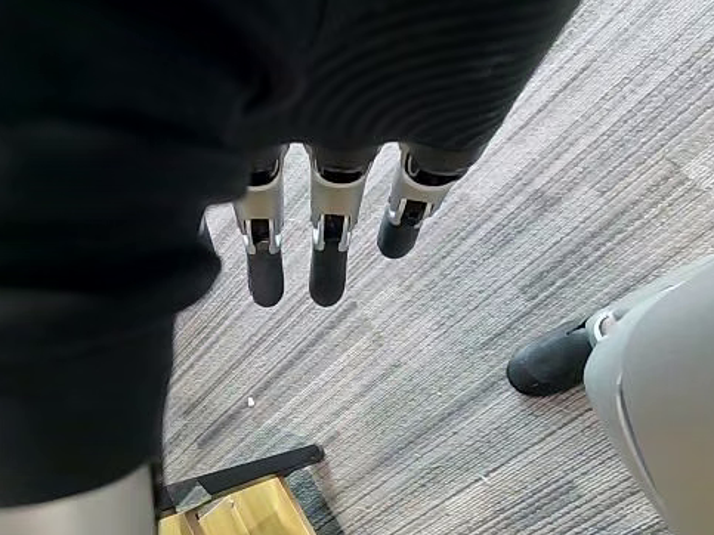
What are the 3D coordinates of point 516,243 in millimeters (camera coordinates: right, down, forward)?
(201, -28, 609)

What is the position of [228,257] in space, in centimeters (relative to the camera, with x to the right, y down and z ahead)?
(-23.9, -1.7, 81.4)

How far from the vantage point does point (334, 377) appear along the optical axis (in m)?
0.68

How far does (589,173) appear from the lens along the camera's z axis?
1.934ft

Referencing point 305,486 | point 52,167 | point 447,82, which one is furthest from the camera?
point 305,486

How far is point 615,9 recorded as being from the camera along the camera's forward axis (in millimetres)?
613

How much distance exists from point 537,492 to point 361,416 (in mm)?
243

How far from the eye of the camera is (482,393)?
0.59 metres

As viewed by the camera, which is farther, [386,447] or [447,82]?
[386,447]

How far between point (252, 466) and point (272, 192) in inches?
19.27

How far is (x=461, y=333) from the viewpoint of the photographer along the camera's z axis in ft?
2.02

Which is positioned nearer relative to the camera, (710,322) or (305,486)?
(710,322)

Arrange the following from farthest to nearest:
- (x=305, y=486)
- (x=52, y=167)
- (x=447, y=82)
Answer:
1. (x=305, y=486)
2. (x=447, y=82)
3. (x=52, y=167)

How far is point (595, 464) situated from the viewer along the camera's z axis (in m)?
0.53

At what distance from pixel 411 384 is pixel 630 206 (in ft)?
1.10

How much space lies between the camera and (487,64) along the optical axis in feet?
0.24

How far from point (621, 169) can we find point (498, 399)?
12.06 inches

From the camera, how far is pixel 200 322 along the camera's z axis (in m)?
0.82

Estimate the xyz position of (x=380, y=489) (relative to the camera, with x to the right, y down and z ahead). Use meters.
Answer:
(0.035, 0.321, 0.621)

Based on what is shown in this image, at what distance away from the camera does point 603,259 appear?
565mm

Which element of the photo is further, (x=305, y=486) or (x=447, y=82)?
(x=305, y=486)

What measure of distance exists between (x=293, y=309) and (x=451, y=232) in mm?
276

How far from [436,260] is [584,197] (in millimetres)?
186
